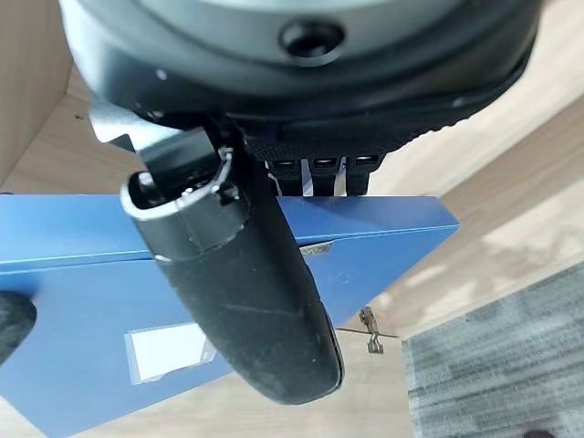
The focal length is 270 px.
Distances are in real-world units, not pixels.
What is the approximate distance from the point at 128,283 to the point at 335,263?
0.10 metres

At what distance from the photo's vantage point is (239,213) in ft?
0.20

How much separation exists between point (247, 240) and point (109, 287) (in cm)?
7.2

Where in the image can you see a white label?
[169, 351]

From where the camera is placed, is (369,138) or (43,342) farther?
(43,342)

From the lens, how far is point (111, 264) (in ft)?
0.32

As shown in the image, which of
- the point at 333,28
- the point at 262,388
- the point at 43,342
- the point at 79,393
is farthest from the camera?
the point at 79,393

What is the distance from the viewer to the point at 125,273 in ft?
0.33

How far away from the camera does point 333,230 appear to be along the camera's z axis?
0.13 metres

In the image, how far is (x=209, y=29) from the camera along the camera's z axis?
42 mm

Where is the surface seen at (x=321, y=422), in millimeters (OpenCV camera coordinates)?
(49, 302, 435)

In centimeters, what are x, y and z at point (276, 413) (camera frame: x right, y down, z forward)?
(-2.1, 26.3, 39.8)

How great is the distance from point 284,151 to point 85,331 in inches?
4.69

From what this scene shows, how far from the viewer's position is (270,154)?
0.07 metres

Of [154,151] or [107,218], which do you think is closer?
[154,151]

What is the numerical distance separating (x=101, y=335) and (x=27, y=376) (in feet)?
0.17

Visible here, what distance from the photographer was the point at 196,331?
0.493 feet

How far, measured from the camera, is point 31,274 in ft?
0.29
